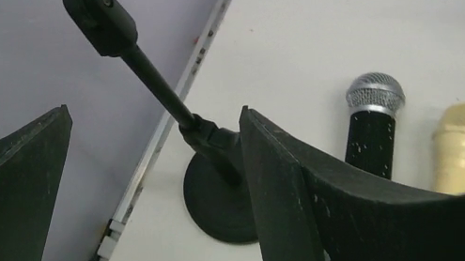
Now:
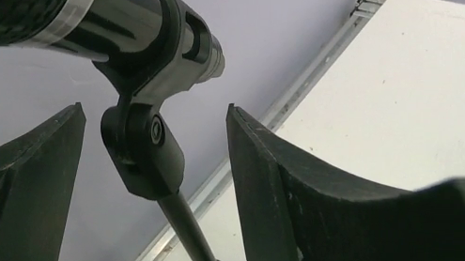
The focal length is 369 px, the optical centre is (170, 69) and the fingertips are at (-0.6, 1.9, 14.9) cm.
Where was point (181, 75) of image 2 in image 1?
out of view
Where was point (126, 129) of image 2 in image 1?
out of view
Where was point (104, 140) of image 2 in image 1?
[69, 12]
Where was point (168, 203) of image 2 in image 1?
[131, 58]
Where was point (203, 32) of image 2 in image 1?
out of view
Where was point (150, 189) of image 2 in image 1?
[113, 43]
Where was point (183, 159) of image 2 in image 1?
[136, 23]
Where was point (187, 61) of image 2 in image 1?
out of view
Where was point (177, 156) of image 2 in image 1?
[130, 19]
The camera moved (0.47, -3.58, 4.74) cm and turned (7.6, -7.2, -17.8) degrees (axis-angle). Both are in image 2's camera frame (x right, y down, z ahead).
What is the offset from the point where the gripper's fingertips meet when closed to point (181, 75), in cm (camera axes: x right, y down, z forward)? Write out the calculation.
In image 1: out of view, so can't triangulate
Estimated depth: about 14.8 cm
Right of the camera = (x - centre x) * depth / focal length = (181 - 170) * 14.8 / 369 = 0.4 cm
Down from the camera = (y - centre y) * depth / focal length = (75 - 69) * 14.8 / 369 = 0.2 cm
Offset = (right, down, depth) - fingertips = (0.4, 0.2, 14.8) - (-0.6, 1.9, 14.9) = (1.0, -1.7, -0.1) cm
If I closed now, would that point be between the fingertips? maybe
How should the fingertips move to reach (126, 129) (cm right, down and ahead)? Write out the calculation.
In image 1: out of view, so can't triangulate
Estimated depth: about 13.0 cm
Right of the camera = (x - centre x) * depth / focal length = (126 - 170) * 13.0 / 369 = -1.6 cm
Down from the camera = (y - centre y) * depth / focal length = (129 - 69) * 13.0 / 369 = 2.1 cm
Offset = (right, down, depth) - fingertips = (-1.6, 2.1, 13.0) - (-0.6, 1.9, 14.9) = (-1.0, 0.2, -1.9) cm
If I closed now, would that point be between the fingertips? maybe
